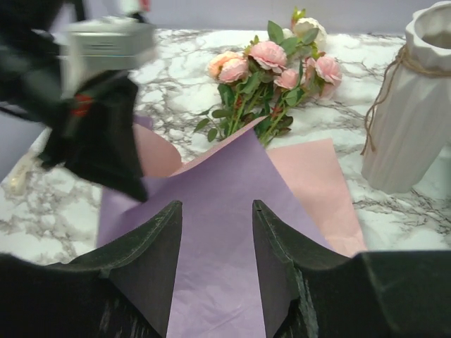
Query: A stop to keep the whitish vase at (x=411, y=129) from being dragged toward the gripper should go on which side of the whitish vase at (x=411, y=129), left or right, in the camera's view?
Result: Left.
Query: Is the pixel column number of the whitish vase at (x=411, y=129) lower than that of the image's centre column?
Result: No.
